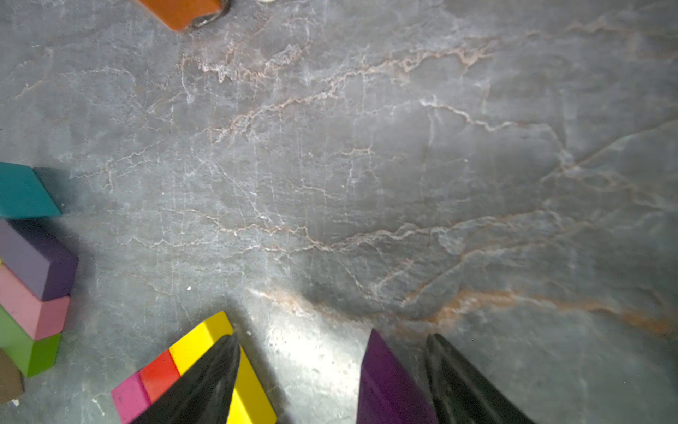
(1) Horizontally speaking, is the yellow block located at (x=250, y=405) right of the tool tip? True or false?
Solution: False.
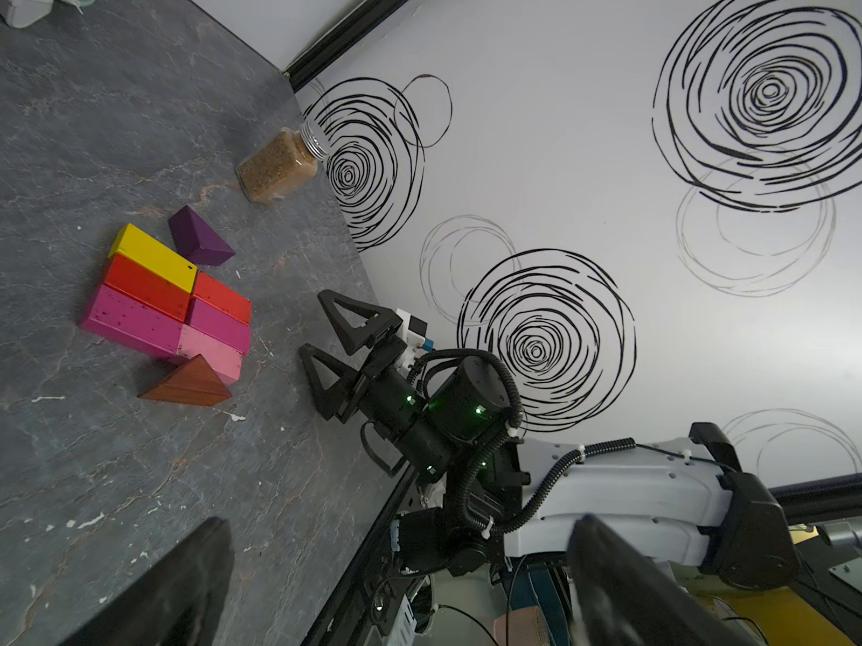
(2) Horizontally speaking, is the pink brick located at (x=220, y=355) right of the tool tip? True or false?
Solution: False.
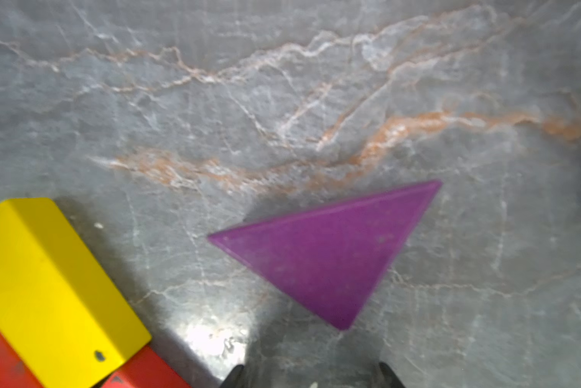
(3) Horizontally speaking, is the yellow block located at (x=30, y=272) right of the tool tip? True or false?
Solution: False.
